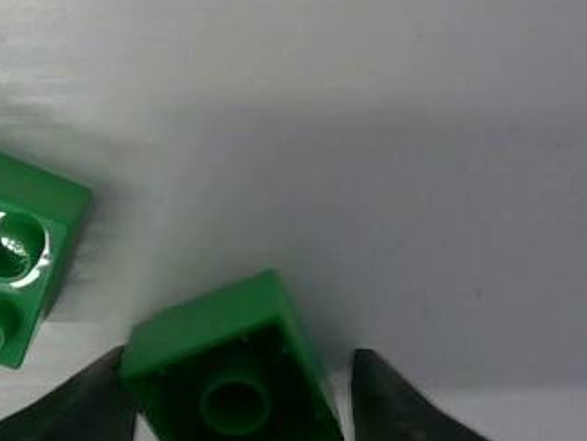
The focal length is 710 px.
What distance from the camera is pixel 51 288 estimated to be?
12.5 cm

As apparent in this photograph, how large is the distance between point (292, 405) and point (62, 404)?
0.048 meters

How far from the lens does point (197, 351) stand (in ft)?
0.403

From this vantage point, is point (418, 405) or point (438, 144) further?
point (438, 144)

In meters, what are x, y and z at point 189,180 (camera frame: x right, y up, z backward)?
(-0.020, 0.007, -0.135)

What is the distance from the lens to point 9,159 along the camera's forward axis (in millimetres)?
129

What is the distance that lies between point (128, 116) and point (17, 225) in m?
0.029

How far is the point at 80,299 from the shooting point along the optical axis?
0.467ft

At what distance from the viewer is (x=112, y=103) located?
12.8cm

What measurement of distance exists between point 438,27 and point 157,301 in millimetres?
75

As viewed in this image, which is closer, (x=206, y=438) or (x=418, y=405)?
(x=418, y=405)

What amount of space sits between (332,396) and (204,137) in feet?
0.184

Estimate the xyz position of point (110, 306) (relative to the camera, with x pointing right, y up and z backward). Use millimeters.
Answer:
(-38, -18, -143)

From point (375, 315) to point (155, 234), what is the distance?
0.159 ft

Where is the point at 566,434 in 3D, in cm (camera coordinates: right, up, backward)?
(6.4, -5.0, -16.4)

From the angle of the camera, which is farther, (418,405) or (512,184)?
(512,184)

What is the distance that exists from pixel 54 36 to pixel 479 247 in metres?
0.090

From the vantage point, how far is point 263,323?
123 mm

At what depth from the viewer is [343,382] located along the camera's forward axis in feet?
0.506

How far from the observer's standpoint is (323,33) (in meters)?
0.127

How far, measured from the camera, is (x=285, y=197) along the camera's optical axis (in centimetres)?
13.8
